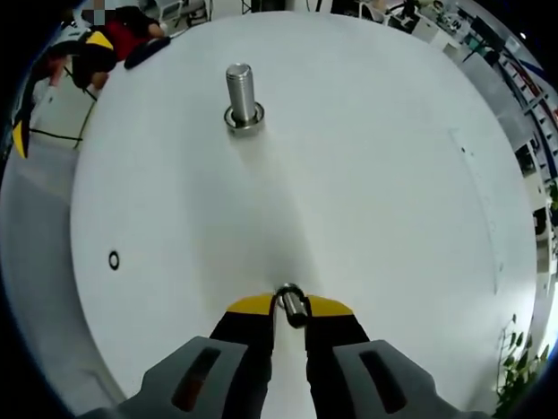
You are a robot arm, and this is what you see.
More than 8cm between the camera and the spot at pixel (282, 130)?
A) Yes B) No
A
